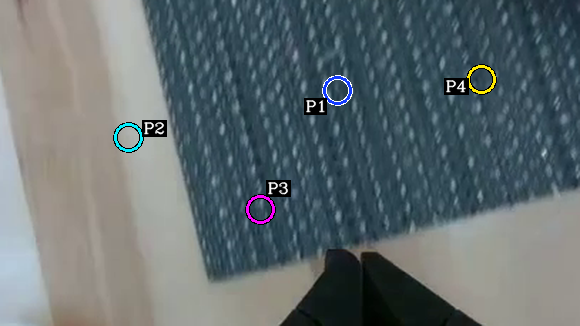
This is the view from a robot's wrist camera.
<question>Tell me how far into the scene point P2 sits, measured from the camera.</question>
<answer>around 15.8 cm</answer>
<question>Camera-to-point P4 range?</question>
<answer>around 13.8 cm</answer>
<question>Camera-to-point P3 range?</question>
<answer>around 14.7 cm</answer>
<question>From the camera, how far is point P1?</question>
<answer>around 14.6 cm</answer>
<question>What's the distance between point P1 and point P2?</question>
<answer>around 7.1 cm</answer>
